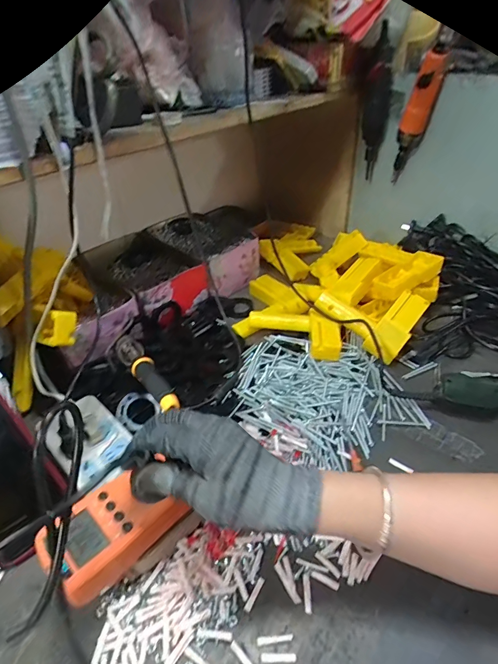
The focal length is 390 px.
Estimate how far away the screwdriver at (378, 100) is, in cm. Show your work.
Opposite edges: (384, 20), (369, 181)
Real size across the line of sight ≈ 29.5 cm
Apparent size = √((384 - 369)² + (181 - 20)²) = 162 px
Distance from the camera = focal length · real size / apparent size = 390 · 29.5 / 162 = 71.0 cm
